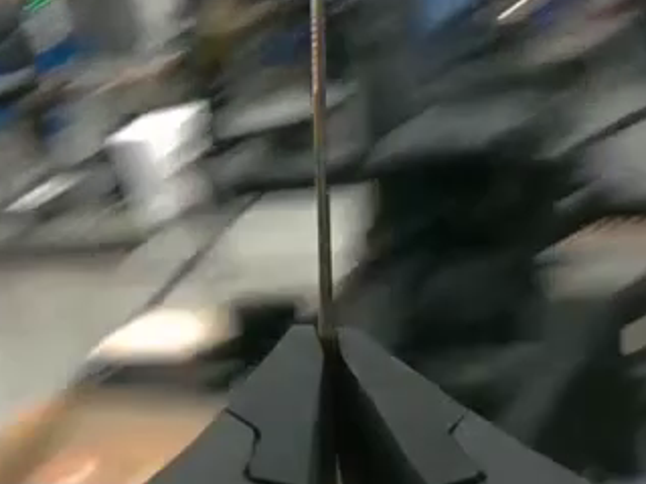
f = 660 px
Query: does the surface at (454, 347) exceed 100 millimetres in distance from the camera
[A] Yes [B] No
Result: A
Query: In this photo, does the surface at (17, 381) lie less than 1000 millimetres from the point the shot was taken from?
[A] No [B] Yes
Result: A
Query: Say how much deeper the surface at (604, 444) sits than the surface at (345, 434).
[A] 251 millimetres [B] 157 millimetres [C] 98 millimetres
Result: C
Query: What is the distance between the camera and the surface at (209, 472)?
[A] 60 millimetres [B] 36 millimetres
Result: A
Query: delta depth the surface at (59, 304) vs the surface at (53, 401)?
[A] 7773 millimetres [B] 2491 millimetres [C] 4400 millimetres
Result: B
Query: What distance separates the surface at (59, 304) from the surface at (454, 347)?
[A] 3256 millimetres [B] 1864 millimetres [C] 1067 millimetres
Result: A
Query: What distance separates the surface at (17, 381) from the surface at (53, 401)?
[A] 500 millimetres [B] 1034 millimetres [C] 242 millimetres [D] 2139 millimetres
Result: D
